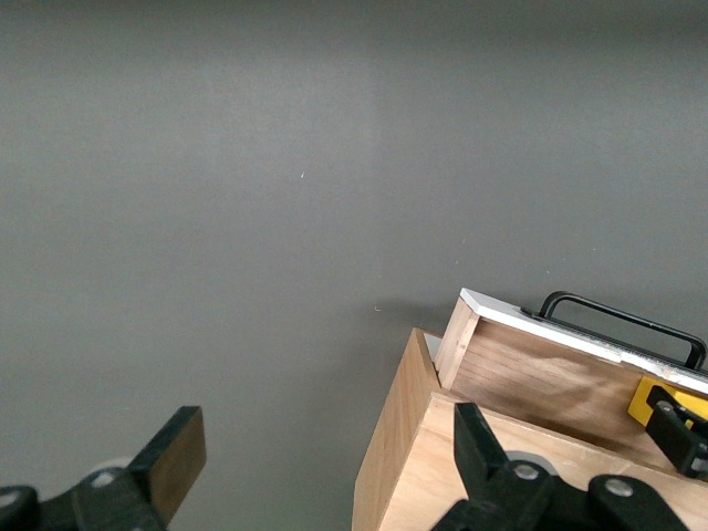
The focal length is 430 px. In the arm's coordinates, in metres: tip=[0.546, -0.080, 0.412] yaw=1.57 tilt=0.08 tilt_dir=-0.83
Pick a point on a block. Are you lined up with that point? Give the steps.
Block: pixel (638, 407)
Where the gripper would land: (368, 271)
Offset right in the picture ~ 0.291 m
Offset up in the picture ~ -0.133 m
Picture right, in the arm's axes = (cos(yaw), sin(yaw)) = (cos(1.57), sin(1.57)) = (0.001, 1.000)
Picture up, in the arm's axes = (-sin(yaw), cos(yaw)) = (-1.000, 0.001)
Move = offset right * picture right + offset up * picture up = 0.291 * (0.001, 1.000) + (-0.133) * (-1.000, 0.001) = (0.133, 0.291) m
Target = tip + move = (0.546, -0.080) + (0.133, 0.291) = (0.679, 0.211) m
Length of the move = sqrt(0.133**2 + 0.291**2) = 0.320 m
Lined up (within 0.02 m)? 0.320 >= 0.02, so no
